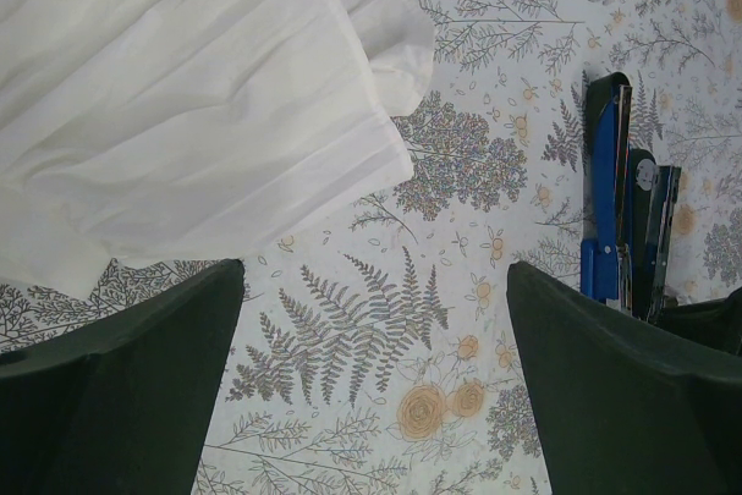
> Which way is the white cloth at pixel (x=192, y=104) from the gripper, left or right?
left
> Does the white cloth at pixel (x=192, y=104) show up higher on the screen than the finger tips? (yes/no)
yes
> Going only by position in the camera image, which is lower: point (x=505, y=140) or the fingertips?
the fingertips
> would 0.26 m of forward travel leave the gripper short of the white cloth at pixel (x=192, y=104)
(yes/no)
no
